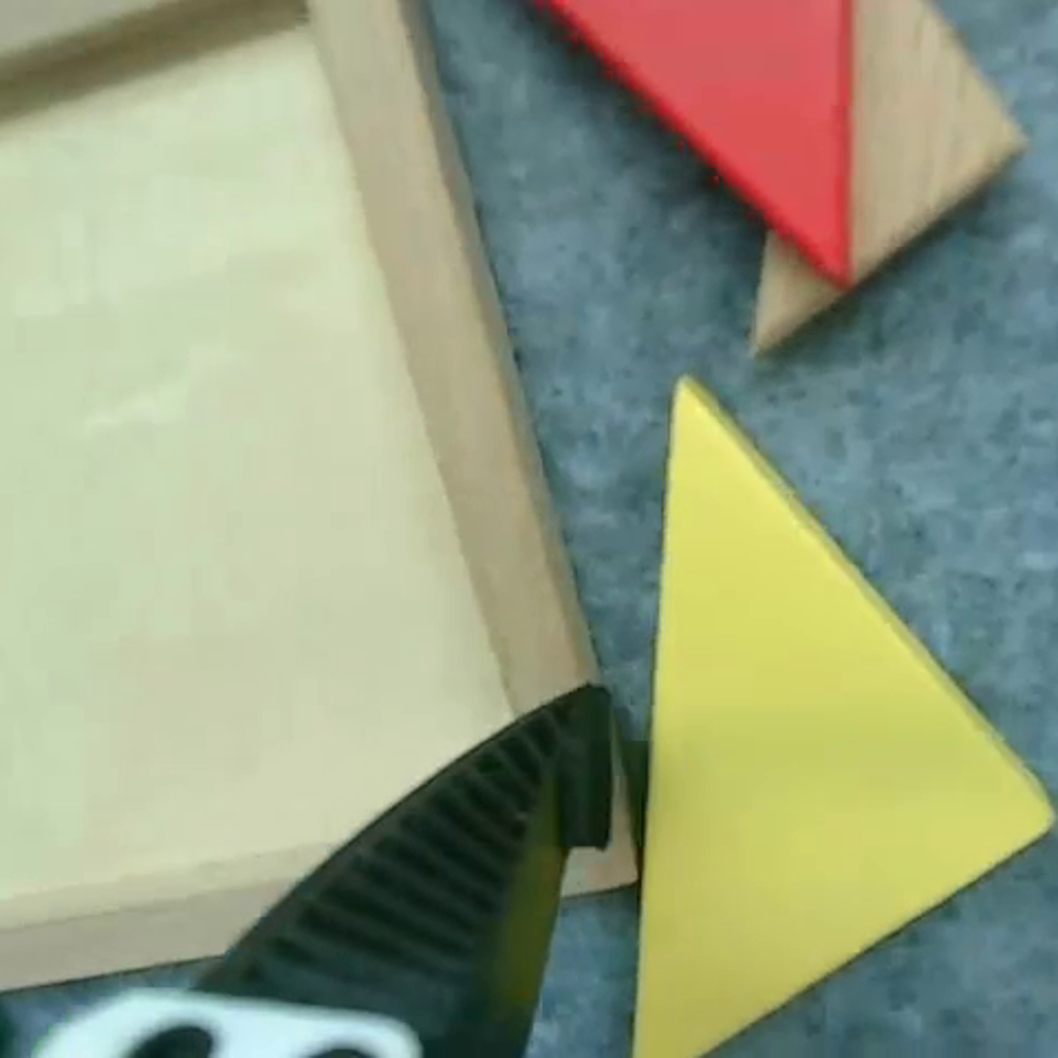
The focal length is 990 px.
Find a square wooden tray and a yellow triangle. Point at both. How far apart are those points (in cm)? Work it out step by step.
Square wooden tray: at (258, 571), depth ≈ 12.8 cm
Yellow triangle: at (832, 792), depth ≈ 11.8 cm
Gap across the image ≈ 7.6 cm
Depth gap = 12.8 − 11.8 = 1.0 cm
Total distance = √(gap across the image² + depth gap²) = √(7.6² + 1.0²) = 7.7 cm
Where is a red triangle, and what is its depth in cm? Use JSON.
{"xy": [748, 78], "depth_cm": 9.6}
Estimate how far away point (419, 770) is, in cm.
13.1
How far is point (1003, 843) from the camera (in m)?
0.117
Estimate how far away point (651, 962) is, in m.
0.127
